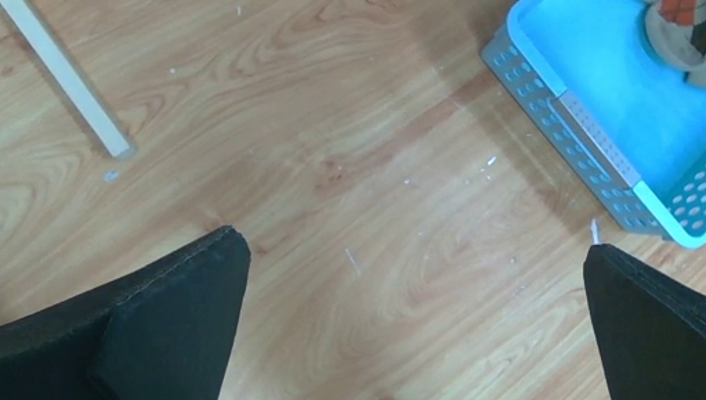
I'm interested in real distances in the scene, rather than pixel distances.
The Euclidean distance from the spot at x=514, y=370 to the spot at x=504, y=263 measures 8.1 centimeters.
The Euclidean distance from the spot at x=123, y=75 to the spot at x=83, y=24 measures 4.4 centimeters.
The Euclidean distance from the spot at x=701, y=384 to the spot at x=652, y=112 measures 45.2 centimeters.
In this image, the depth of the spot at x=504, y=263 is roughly 45.4 centimeters.
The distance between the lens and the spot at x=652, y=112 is 47.6 centimeters.
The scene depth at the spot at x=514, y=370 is 45.0 centimeters.
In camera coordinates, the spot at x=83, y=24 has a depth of 42.2 centimeters.
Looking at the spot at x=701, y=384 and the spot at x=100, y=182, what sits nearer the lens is the spot at x=701, y=384.
